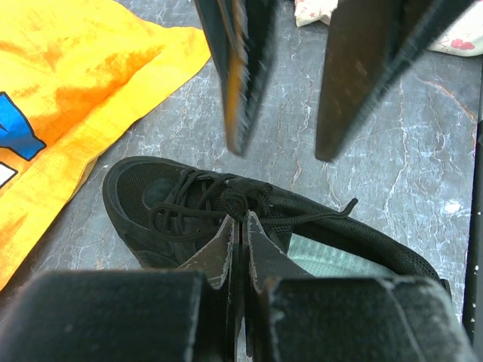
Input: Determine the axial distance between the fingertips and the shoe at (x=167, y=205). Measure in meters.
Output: It's 0.045 meters.
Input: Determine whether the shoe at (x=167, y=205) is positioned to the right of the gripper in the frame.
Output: No.
